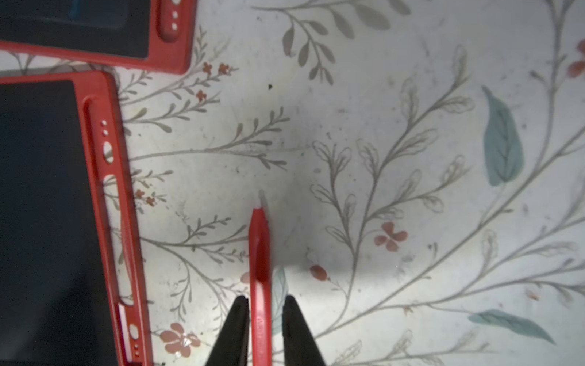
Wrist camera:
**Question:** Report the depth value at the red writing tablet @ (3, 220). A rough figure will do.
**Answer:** ~10 centimeters

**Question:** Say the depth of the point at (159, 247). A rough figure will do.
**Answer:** ~11 centimeters

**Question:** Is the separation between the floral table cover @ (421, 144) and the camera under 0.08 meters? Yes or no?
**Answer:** No

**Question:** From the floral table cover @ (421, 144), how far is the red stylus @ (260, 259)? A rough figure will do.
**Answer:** ~8 centimeters

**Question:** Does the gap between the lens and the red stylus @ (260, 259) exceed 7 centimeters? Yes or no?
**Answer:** Yes

